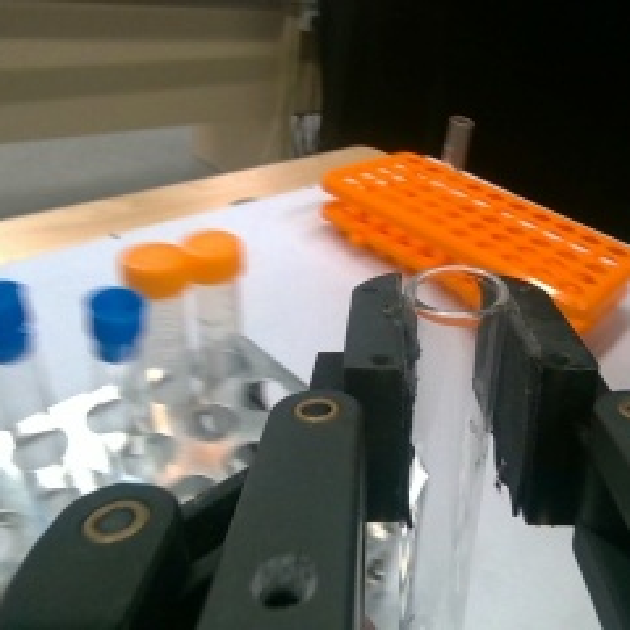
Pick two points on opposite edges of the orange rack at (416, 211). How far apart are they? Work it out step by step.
Physical size ≈ 24.7 cm
Edges: (326, 174), (614, 301)
Size in pixels = √((614 - 326)² + (301 - 174)²) = 315 px
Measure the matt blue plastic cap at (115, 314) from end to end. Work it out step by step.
Physical size ≈ 2.2 cm
Edges: (115, 287), (115, 360)
Size in pixels = 360 - 287 = 73 px
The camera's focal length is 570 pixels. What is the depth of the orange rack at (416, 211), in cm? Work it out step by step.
Distance from the camera = focal length · physical size / size in pixels = 570 · 24.7 / 315 = 44.7 cm
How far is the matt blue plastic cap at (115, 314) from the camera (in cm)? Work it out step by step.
Distance from the camera = focal length · physical size / size in pixels = 570 · 2.2 / 73 = 17.2 cm
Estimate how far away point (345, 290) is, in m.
0.421
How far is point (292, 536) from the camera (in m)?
0.054
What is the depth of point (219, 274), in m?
0.192
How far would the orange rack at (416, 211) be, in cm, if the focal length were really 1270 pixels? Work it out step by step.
Distance from the camera = focal length · physical size / size in pixels = 1270 · 24.7 / 315 = 99.6 cm
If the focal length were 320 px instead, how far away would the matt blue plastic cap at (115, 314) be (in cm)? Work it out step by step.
Distance from the camera = focal length · physical size / size in pixels = 320 · 2.2 / 73 = 9.6 cm
